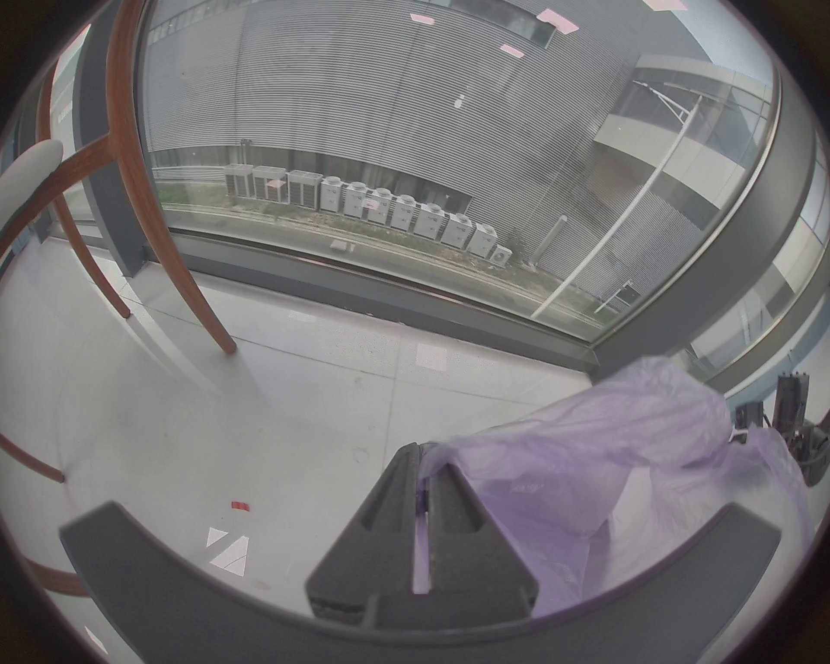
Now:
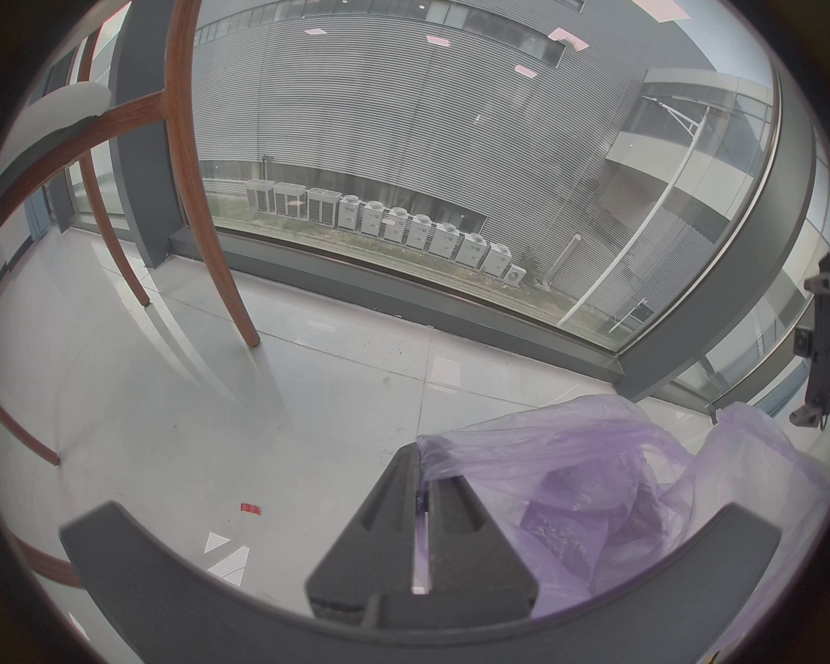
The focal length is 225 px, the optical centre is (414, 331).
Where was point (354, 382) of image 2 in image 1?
[327, 383]
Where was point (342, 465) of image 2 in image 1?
[318, 462]
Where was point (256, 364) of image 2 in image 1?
[234, 370]
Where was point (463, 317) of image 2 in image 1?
[434, 314]
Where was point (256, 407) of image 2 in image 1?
[236, 412]
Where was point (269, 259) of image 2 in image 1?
[241, 263]
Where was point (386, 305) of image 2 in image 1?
[357, 304]
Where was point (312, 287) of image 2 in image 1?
[284, 289]
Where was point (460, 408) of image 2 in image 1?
[429, 404]
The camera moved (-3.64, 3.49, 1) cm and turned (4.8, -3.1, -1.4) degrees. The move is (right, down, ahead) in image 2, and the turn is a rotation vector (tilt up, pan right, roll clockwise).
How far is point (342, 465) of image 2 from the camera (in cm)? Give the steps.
Same point in image 1: (318, 462)
Lens distortion: too large to triangulate
Depth by eye ≈ 28.6 cm
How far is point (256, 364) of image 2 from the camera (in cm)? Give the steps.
Same point in image 1: (234, 370)
Lens distortion: too large to triangulate
Depth by eye ≈ 33.6 cm
